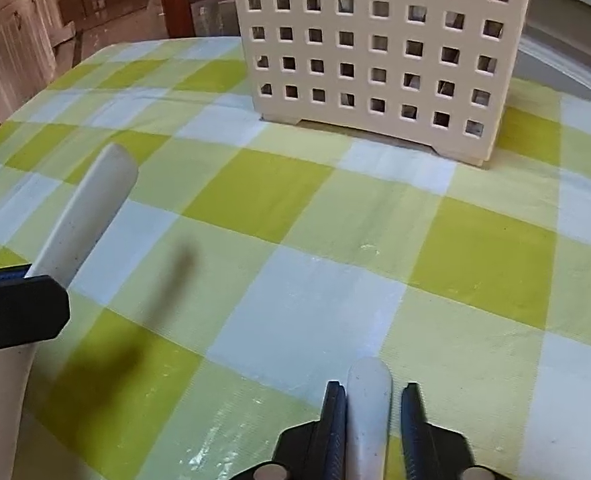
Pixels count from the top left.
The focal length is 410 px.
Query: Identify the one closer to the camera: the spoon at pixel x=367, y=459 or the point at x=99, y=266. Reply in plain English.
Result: Between the spoon at pixel x=367, y=459 and the point at x=99, y=266, the one closer to the camera is the spoon at pixel x=367, y=459.
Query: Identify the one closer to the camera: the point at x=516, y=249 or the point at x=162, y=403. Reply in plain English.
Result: Between the point at x=516, y=249 and the point at x=162, y=403, the one closer to the camera is the point at x=162, y=403.
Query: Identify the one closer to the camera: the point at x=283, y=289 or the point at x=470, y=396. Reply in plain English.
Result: Between the point at x=283, y=289 and the point at x=470, y=396, the one closer to the camera is the point at x=470, y=396.
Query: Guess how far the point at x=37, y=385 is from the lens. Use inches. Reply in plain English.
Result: By my estimate, the point at x=37, y=385 is 5.7 inches from the camera.
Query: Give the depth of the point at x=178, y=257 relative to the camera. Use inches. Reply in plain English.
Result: The point at x=178, y=257 appears at a camera distance of 7.1 inches.
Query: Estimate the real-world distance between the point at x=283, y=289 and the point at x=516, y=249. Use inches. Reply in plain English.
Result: The vector from the point at x=283, y=289 to the point at x=516, y=249 has a length of 4.0 inches.
